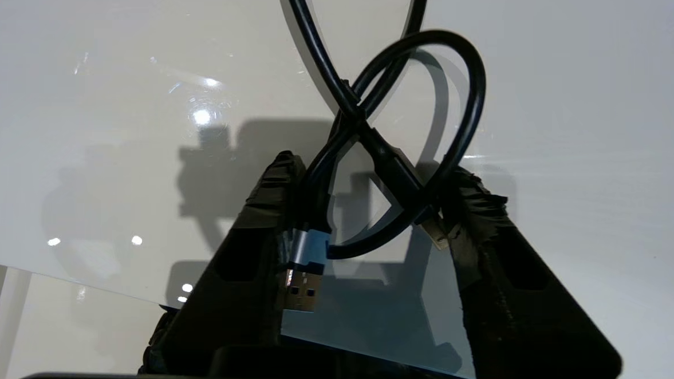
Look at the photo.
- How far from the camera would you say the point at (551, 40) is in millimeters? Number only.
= 145
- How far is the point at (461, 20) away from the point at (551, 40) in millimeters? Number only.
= 37
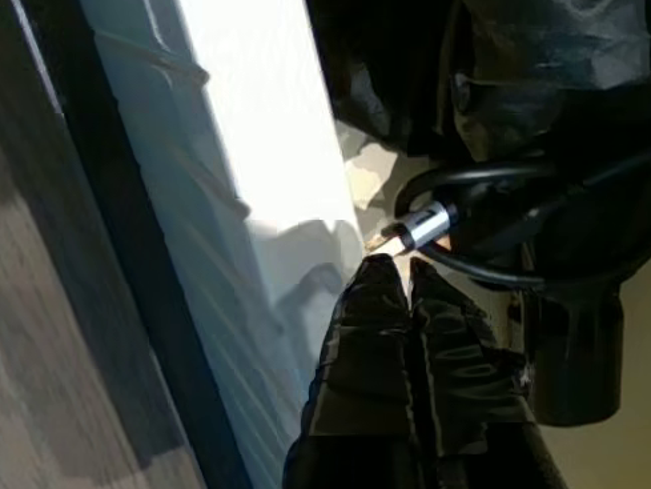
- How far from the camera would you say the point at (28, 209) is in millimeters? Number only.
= 581
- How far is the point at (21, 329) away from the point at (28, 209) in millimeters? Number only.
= 84
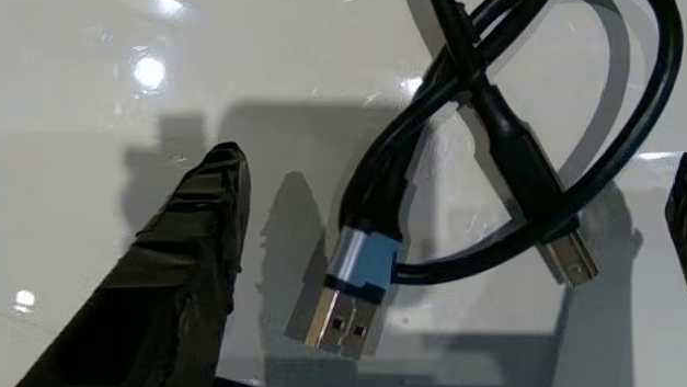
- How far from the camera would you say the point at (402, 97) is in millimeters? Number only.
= 167
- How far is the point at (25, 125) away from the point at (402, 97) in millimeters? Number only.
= 87
